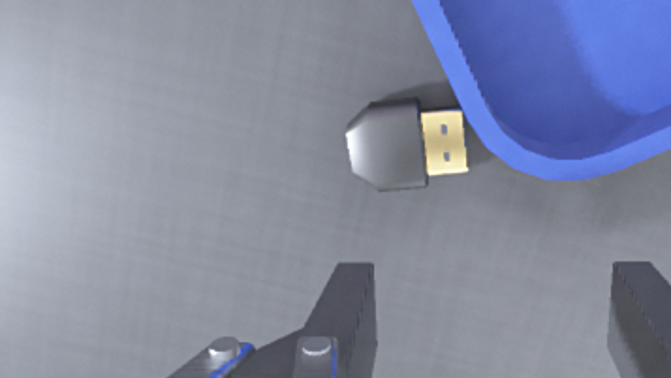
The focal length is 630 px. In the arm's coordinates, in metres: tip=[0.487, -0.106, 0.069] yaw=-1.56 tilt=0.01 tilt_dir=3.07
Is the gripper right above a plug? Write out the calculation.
Plug: pixel (405, 143)
Where the gripper would land: (482, 240)
Gap right in the image ~ -0.020 m
Gap up in the image ~ 0.030 m
Image right, in the arm's axes = (cos(yaw), sin(yaw)) = (cos(-1.56), sin(-1.56)) = (0.011, -1.000)
Image up, in the arm's axes = (-sin(yaw), cos(yaw)) = (1.000, 0.011)
Move = gap right * image right + gap up * image up = -0.020 * (0.011, -1.000) + 0.030 * (1.000, 0.011) = (0.030, 0.020) m
Target = tip + move = (0.487, -0.106) + (0.030, 0.020) = (0.517, -0.086) m
Distance to move = sqrt(0.030**2 + 0.020**2) = 0.036 m
Lined up (within 0.02 m)? 0.036 >= 0.02, so no
